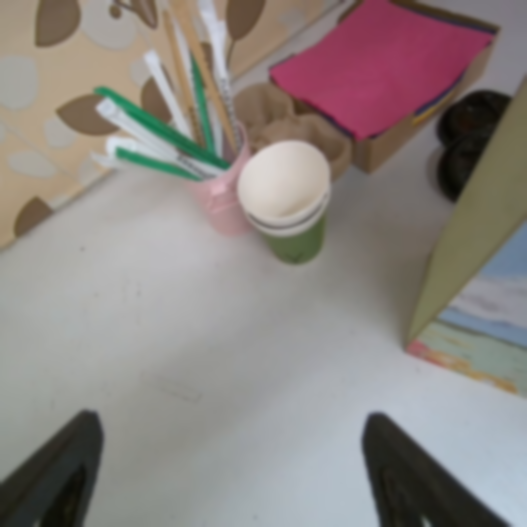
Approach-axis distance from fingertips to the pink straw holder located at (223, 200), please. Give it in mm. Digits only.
290
